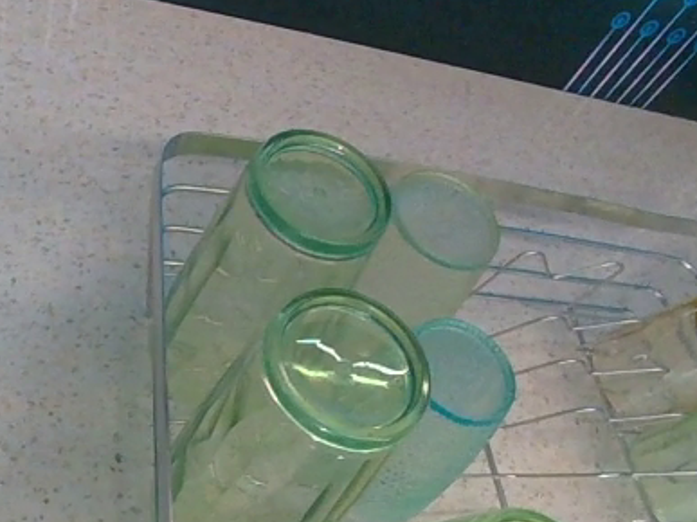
closest to lens, the dish rack located at [159, 242] or pixel [600, 78] = the dish rack located at [159, 242]
closer: pixel [379, 126] or pixel [674, 423] = pixel [674, 423]
farthest of pixel [316, 51] and pixel [409, 476] = pixel [316, 51]
estimated 3D distance, pixel [316, 51] to the dish rack located at [159, 242] = 37.3 centimeters
